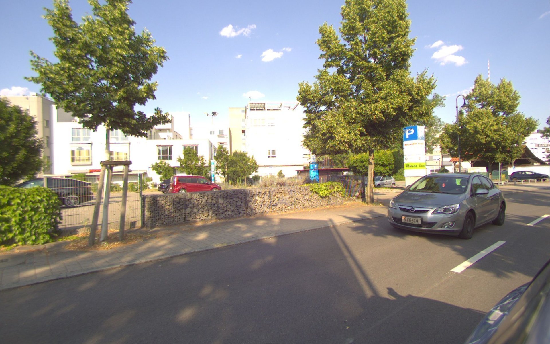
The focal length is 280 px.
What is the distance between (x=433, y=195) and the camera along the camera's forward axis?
6.63 meters

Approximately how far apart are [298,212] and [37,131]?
57.8 feet

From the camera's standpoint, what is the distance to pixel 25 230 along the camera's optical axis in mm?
5494

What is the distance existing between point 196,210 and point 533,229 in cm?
879

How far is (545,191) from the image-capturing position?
19.0 m

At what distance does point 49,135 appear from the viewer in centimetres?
5202

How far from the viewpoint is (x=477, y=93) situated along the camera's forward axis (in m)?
22.6

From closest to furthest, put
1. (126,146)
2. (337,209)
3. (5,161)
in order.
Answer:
(337,209)
(5,161)
(126,146)

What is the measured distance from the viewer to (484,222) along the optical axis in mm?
6910

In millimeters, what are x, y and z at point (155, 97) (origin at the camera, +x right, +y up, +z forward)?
(-2453, 1468, 6051)

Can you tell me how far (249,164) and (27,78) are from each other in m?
40.3

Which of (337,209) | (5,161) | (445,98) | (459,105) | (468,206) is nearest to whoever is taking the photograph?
(468,206)

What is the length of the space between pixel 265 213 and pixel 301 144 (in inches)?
209

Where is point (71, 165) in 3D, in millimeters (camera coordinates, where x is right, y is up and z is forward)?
(-37000, 582, 52574)

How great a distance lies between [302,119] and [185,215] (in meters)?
7.26

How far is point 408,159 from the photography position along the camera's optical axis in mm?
20661

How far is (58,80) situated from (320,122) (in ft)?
27.0

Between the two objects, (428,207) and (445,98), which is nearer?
(428,207)

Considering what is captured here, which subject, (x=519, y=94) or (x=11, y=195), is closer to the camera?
(x=11, y=195)

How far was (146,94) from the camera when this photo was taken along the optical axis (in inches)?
233

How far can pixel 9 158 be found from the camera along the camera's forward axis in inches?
643

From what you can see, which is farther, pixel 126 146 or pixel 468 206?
pixel 126 146

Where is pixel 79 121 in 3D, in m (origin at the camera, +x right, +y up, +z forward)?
(-4.07, 0.96, 6.04)
